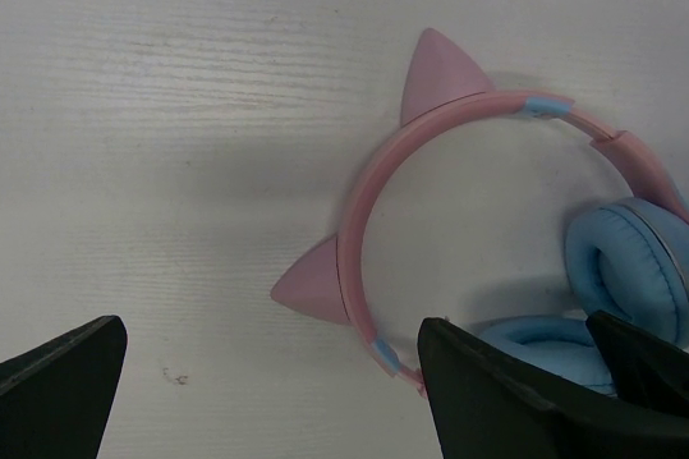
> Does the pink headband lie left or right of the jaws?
right
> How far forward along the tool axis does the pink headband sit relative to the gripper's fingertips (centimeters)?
16.7 cm
